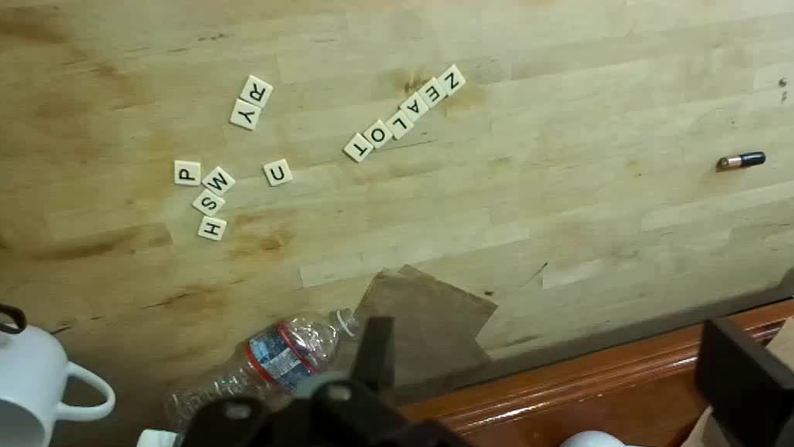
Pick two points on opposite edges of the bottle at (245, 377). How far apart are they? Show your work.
True span ≈ 19.3 cm
Opposite edges: (169, 419), (356, 318)
Span in pixels = sqrt((356 - 169)^2 + (419 - 318)^2) = 213 px
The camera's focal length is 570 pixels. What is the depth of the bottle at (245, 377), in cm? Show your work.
Distance = focal length * true span / span in pixels = 570 * 19.3 / 213 = 51.6 cm
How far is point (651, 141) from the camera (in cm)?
56.5
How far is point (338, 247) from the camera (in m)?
0.53
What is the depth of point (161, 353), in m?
0.53
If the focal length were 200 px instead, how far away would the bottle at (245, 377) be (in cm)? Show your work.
Distance = focal length * true span / span in pixels = 200 * 19.3 / 213 = 18.1 cm
